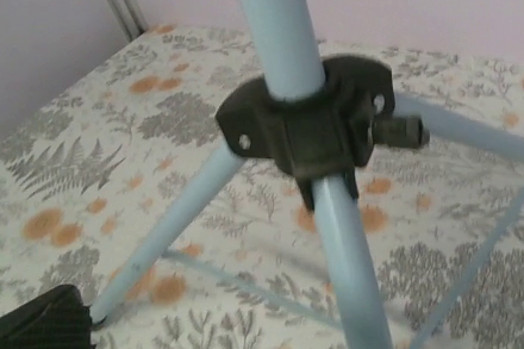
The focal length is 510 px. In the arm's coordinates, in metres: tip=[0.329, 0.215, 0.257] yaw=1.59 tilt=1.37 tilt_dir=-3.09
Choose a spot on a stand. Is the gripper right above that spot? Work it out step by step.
Stand: at (307, 118)
Going straight down, the gripper lands: below the image
Error right in the image ~ -0.009 m
Error up in the image ~ 0.070 m
Image right, in the arm's axes = (cos(yaw), sin(yaw)) = (cos(1.59), sin(1.59)) = (-0.019, 1.000)
Image up, in the arm's axes = (-sin(yaw), cos(yaw)) = (-1.000, -0.019)
Move = error right * image right + error up * image up = -0.009 * (-0.019, 1.000) + 0.070 * (-1.000, -0.019) = (-0.070, -0.010) m
Target = tip + move = (0.329, 0.215) + (-0.070, -0.010) = (0.259, 0.205) m
Length of the move = sqrt((-0.070)**2 + (-0.010)**2) = 0.071 m
Lined up (within 0.02 m)? 0.071 >= 0.02, so no
